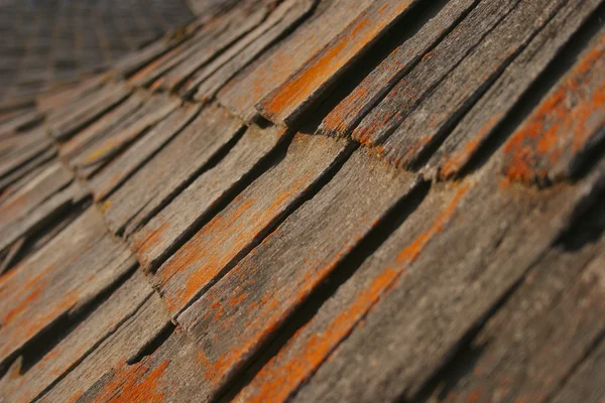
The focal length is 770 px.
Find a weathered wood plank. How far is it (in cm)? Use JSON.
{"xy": [290, 264], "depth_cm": 43.6}
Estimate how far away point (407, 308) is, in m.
0.378
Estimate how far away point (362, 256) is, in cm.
41.4
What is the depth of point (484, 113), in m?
0.404
